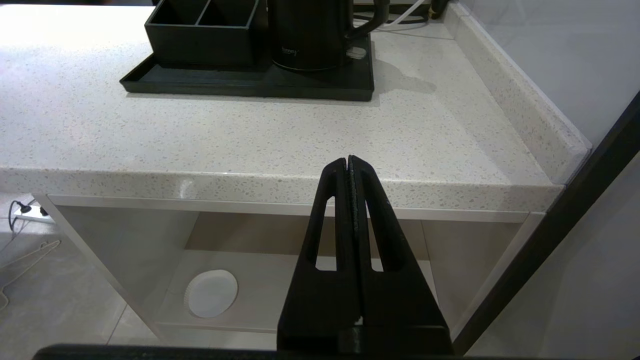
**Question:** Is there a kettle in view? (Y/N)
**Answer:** Y

